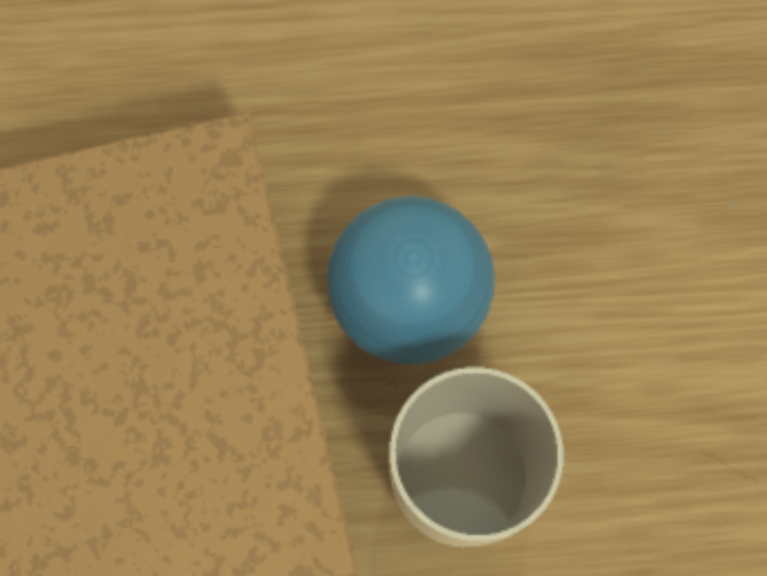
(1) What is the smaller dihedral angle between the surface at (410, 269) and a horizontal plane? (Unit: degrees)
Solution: 8°
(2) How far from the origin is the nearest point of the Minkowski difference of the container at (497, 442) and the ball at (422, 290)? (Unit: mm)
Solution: 9 mm
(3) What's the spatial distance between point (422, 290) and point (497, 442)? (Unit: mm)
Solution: 48 mm
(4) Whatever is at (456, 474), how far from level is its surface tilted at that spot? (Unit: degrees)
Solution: 0°
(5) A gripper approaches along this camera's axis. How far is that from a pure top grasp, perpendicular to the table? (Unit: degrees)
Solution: 14°
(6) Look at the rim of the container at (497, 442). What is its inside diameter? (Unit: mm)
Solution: 34 mm
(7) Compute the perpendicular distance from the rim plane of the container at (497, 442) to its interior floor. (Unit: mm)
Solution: 45 mm
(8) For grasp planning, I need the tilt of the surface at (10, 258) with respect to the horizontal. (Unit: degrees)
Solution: 0°
